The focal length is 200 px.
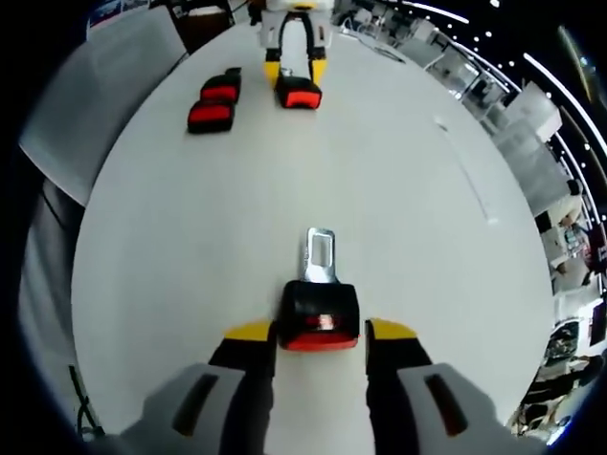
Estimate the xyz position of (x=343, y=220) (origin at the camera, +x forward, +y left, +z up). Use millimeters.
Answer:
(179, -35, 6)

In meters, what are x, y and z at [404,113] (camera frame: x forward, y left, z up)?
(0.326, -0.201, 0.234)

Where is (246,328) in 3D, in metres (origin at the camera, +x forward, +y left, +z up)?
(0.091, 0.029, -0.051)

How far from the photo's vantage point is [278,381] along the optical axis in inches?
4.41

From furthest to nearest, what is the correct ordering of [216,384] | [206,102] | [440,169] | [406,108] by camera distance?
[406,108] → [440,169] → [206,102] → [216,384]

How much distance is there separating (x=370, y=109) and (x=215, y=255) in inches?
12.65

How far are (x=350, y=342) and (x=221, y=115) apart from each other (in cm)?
23.0

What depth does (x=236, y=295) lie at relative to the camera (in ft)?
0.438

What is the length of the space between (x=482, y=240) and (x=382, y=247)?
213 mm

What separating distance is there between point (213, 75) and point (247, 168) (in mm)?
250

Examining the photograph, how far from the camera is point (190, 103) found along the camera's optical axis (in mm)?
212

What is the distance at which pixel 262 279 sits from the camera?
14.2 centimetres

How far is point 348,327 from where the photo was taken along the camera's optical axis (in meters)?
0.106

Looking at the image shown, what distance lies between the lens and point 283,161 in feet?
0.633

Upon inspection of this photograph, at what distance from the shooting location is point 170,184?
0.517 ft

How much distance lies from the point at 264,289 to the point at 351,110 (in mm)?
280

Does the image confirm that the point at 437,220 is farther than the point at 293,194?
Yes

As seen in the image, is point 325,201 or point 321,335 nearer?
point 321,335

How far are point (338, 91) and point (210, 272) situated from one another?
0.341m

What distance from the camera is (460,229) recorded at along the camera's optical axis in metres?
0.218

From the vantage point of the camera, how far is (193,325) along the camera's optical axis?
116mm

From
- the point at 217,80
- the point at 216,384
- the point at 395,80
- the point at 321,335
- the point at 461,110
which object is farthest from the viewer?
the point at 461,110

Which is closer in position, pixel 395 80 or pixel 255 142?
pixel 255 142
